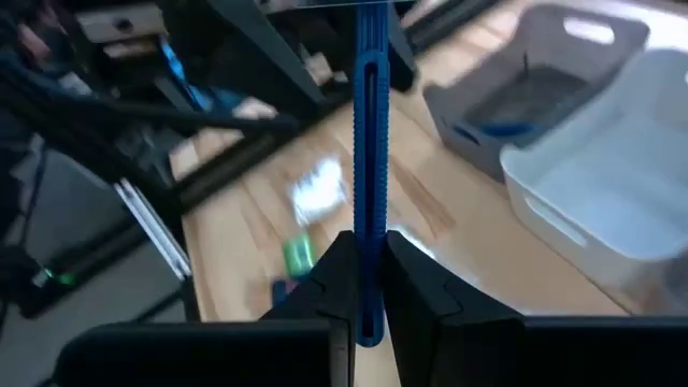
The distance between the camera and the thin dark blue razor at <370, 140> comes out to 9.7 centimetres.
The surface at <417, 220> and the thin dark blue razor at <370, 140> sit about 31.8 centimetres from each other.
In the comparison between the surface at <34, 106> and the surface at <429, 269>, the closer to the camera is the surface at <429, 269>.
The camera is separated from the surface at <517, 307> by 31.2 centimetres.
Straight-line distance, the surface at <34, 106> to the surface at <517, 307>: 55.5 centimetres.
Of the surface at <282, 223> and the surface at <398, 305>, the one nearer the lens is the surface at <398, 305>.
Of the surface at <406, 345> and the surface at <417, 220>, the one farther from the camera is the surface at <417, 220>.
